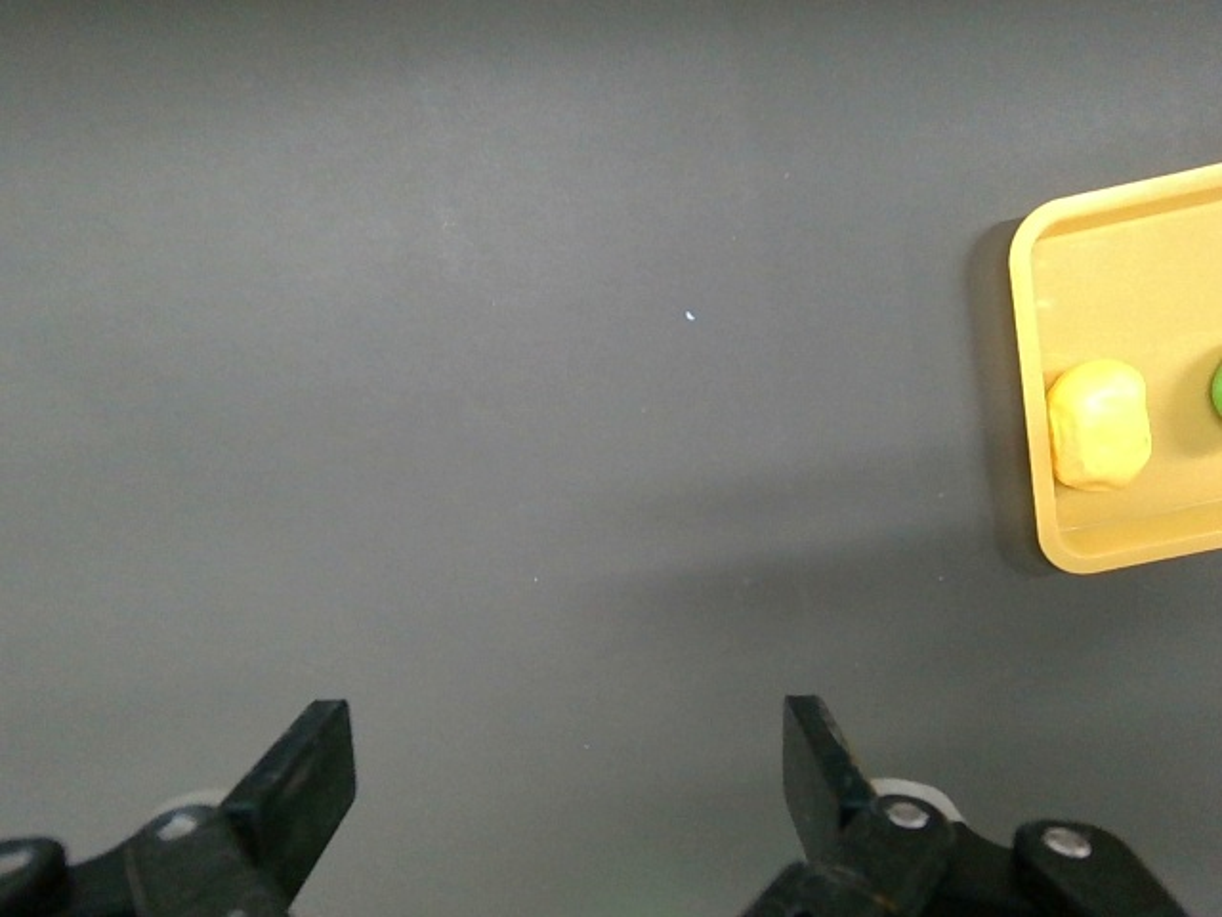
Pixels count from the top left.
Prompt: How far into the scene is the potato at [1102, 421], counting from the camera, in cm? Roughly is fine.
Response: 49 cm.

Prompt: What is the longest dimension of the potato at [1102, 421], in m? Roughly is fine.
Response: 0.09 m.

